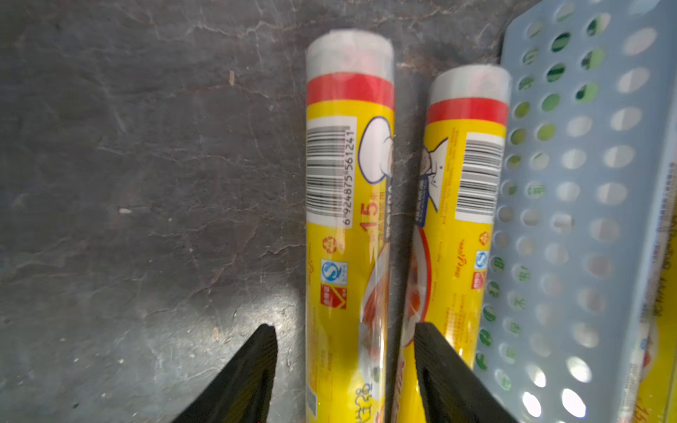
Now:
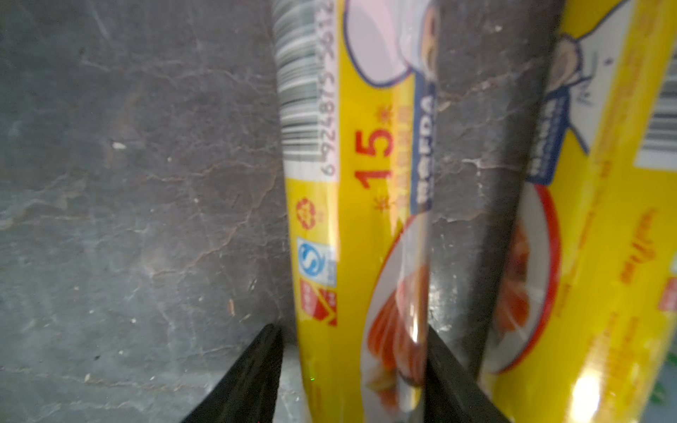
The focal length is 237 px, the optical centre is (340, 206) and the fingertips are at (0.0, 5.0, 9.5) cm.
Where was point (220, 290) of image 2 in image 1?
[207, 321]
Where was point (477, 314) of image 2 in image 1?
[395, 310]
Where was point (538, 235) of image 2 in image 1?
[421, 256]
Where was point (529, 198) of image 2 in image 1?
[416, 234]
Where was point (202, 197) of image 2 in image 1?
[196, 247]
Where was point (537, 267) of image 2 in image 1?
[422, 274]
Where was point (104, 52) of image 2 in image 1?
[120, 141]
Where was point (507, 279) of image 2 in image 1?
[409, 283]
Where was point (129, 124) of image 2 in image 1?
[136, 194]
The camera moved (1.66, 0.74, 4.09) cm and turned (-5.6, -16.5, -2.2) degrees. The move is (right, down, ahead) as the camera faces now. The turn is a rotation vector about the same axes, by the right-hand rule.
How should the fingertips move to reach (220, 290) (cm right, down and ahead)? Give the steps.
Same point in image 1: (207, 321)
Lens distortion: small
Corrected for the turn = (207, 321) rotated by (5.6, 16.5, 2.2) degrees = (286, 280)
Disparity in x = 286 - 220 = 66 px
Pixels from centre = 286 - 340 = -54 px
Depth = (focal length × move right - pixels from centre × move ahead) / disparity = (237 × 1.66 - (-54) × 4.09) / 66 = (393.42 - (-220.86)) / 66 = 614.28 / 66 = 9.3 cm
Right of the camera ≈ -4.7 cm
Down from the camera ≈ 3.1 cm
From the fingertips = (right, down, depth) - fingertips = (-4.7, 3.1, 9.3) - (0.0, 5.0, 9.5) = (-4.7, -1.9, -0.2) cm
Between the fingers? no
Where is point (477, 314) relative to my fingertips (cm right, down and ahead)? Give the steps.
Same point in image 1: (395, 310)
Lens distortion: small, but non-square pixels can throw off triangulation
Depth ≈ 10.3 cm
Right of the camera ≈ 6.0 cm
Down from the camera ≈ 4.4 cm
From the fingertips = (right, down, depth) - fingertips = (6.0, 4.4, 10.3) - (0.0, 5.0, 9.5) = (6.0, -0.6, 0.8) cm
Between the fingers? no
